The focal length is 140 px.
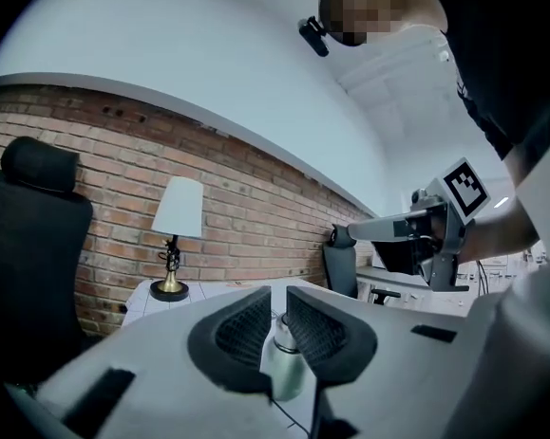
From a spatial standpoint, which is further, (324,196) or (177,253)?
(324,196)

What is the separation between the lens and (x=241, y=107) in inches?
20.50

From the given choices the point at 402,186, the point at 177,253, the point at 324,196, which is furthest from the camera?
the point at 402,186

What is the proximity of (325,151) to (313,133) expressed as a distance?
0.479ft

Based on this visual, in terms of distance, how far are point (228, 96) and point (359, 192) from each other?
1.266 metres

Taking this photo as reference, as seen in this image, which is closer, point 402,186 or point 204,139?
point 204,139

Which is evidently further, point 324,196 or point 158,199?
point 324,196

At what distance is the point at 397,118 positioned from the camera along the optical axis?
63.81 inches

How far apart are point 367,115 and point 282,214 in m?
2.236

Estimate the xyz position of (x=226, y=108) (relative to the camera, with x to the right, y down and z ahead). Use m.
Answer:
(-0.201, -0.451, 0.482)

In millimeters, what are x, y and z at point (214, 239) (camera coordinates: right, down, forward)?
(-265, 88, 600)

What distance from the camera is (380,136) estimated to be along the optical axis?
205.4 cm

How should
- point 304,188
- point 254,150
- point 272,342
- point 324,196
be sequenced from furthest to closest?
point 324,196, point 304,188, point 254,150, point 272,342

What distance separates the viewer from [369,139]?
1.573m

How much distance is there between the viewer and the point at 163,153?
1.533ft

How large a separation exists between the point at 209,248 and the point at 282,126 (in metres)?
0.688

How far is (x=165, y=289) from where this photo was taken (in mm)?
364

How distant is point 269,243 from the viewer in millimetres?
774

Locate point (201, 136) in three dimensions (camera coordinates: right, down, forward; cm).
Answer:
(-33.2, -37.5, 55.5)

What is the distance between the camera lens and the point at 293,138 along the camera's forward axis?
2.316 ft

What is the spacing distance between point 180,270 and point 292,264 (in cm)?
61.4

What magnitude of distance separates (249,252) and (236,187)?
0.327 m

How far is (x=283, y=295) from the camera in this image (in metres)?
0.577
